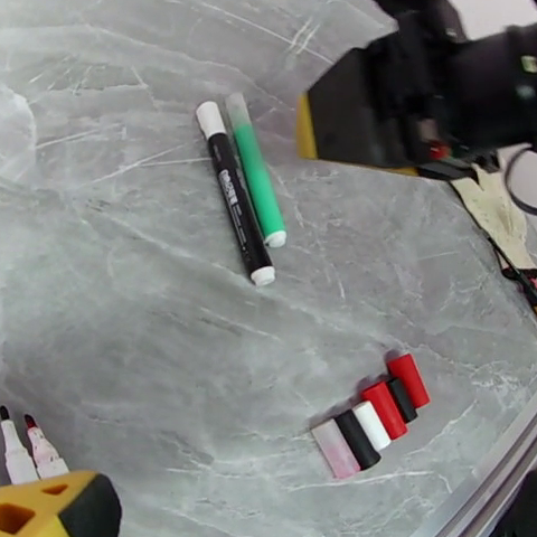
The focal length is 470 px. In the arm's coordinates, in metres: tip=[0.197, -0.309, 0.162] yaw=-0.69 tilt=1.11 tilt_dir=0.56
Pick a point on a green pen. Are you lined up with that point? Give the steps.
Green pen: pixel (255, 171)
Where the gripper would land, going straight down: (156, 507)
Gap right in the image ~ 0.035 m
Gap up in the image ~ 0.223 m
Image right, in the arm's axes = (cos(yaw), sin(yaw)) = (cos(-0.69), sin(-0.69)) = (0.771, -0.637)
Image up, in the arm's axes = (-sin(yaw), cos(yaw)) = (0.637, 0.771)
Move = gap right * image right + gap up * image up = 0.035 * (0.771, -0.637) + 0.223 * (0.637, 0.771) = (0.169, 0.150) m
Goal = tip + move = (0.197, -0.309) + (0.169, 0.150) = (0.366, -0.159) m
Length of the move = sqrt(0.169**2 + 0.150**2) = 0.226 m
Lined up (within 0.02 m)? 0.226 >= 0.02, so no
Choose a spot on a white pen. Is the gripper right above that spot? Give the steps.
White pen: pixel (45, 462)
Where the gripper would land, going straight down: (156, 507)
Gap right in the image ~ -0.059 m
Gap up in the image ~ 0.011 m
Image right, in the arm's axes = (cos(yaw), sin(yaw)) = (cos(-0.69), sin(-0.69)) = (0.771, -0.637)
Image up, in the arm's axes = (-sin(yaw), cos(yaw)) = (0.637, 0.771)
Move = gap right * image right + gap up * image up = -0.059 * (0.771, -0.637) + 0.011 * (0.637, 0.771) = (-0.038, 0.046) m
Goal = tip + move = (0.197, -0.309) + (-0.038, 0.046) = (0.159, -0.263) m
Length of the move = sqrt((-0.038)**2 + 0.046**2) = 0.060 m
Lined up (within 0.02 m)? 0.060 >= 0.02, so no
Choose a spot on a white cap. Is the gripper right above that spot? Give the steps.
White cap: pixel (262, 275)
Where the gripper would land, going straight down: (156, 507)
Gap right in the image ~ 0.047 m
Gap up in the image ~ 0.144 m
Image right, in the arm's axes = (cos(yaw), sin(yaw)) = (cos(-0.69), sin(-0.69)) = (0.771, -0.637)
Image up, in the arm's axes = (-sin(yaw), cos(yaw)) = (0.637, 0.771)
Move = gap right * image right + gap up * image up = 0.047 * (0.771, -0.637) + 0.144 * (0.637, 0.771) = (0.128, 0.081) m
Goal = tip + move = (0.197, -0.309) + (0.128, 0.081) = (0.325, -0.228) m
Length of the move = sqrt(0.128**2 + 0.081**2) = 0.151 m
Lined up (within 0.02 m)? 0.151 >= 0.02, so no
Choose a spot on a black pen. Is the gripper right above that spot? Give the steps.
Black pen: pixel (250, 237)
Where the gripper would land, going straight down: (156, 507)
Gap right in the image ~ 0.035 m
Gap up in the image ~ 0.166 m
Image right, in the arm's axes = (cos(yaw), sin(yaw)) = (cos(-0.69), sin(-0.69)) = (0.771, -0.637)
Image up, in the arm's axes = (-sin(yaw), cos(yaw)) = (0.637, 0.771)
Move = gap right * image right + gap up * image up = 0.035 * (0.771, -0.637) + 0.166 * (0.637, 0.771) = (0.133, 0.106) m
Goal = tip + move = (0.197, -0.309) + (0.133, 0.106) = (0.330, -0.203) m
Length of the move = sqrt(0.133**2 + 0.106**2) = 0.170 m
Lined up (within 0.02 m)? 0.170 >= 0.02, so no
